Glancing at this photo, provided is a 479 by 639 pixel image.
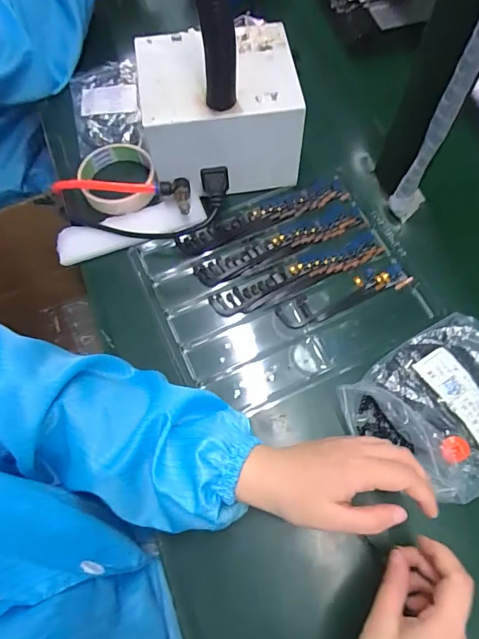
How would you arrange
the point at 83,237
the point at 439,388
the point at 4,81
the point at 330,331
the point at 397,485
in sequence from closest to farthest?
1. the point at 397,485
2. the point at 439,388
3. the point at 330,331
4. the point at 83,237
5. the point at 4,81

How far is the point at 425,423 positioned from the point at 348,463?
120mm

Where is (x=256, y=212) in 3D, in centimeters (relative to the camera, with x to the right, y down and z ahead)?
(2.1, -12.2, 48.6)

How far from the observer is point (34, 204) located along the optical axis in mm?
751

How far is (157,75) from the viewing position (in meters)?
0.436

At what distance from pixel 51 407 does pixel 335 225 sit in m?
0.344

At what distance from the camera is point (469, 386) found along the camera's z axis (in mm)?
373

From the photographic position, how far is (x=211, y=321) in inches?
16.85

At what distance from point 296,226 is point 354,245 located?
0.068m

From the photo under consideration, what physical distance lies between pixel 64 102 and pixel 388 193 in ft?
1.456

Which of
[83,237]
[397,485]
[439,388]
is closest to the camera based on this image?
[397,485]

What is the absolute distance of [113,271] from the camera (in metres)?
0.472

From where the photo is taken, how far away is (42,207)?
0.758 metres

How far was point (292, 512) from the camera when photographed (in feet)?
0.933

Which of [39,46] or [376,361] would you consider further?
[39,46]

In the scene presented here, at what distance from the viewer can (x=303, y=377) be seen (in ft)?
1.310

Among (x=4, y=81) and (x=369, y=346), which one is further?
(x=4, y=81)

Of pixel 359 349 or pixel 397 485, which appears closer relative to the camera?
pixel 397 485

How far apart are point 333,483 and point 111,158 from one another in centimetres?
45.3

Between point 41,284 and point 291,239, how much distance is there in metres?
0.620

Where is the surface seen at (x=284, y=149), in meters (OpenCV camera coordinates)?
(0.050, -0.185, 0.464)

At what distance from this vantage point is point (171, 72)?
1.445 ft

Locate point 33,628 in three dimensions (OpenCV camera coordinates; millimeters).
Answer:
(-115, 174, 226)
